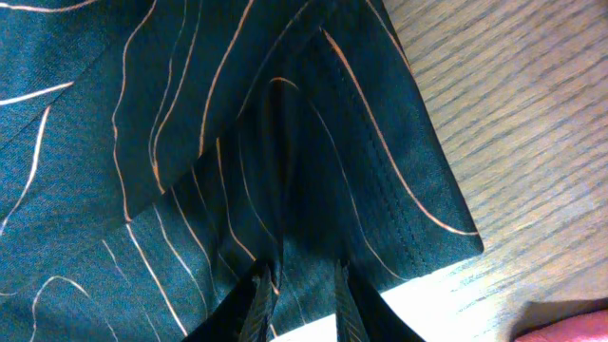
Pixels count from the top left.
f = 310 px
Between the surface at (538, 319) and the surface at (18, 170), which is nearer the lens?
=> surface at (18, 170)
depth from camera for the surface at (65, 219)
Give it in millimeters.
=> 95
Can you measure the surface at (18, 170) to the surface at (65, 219)? Give it in millimeters.
=> 19
Which of the surface at (169, 49) and the surface at (48, 272) is the camera farther from?
=> surface at (48, 272)
How far does the camera sit from the surface at (423, 32)? Give it in millimeters.
=> 82
Let me know the depth of the surface at (107, 114). Give it in millimeters.
=> 86
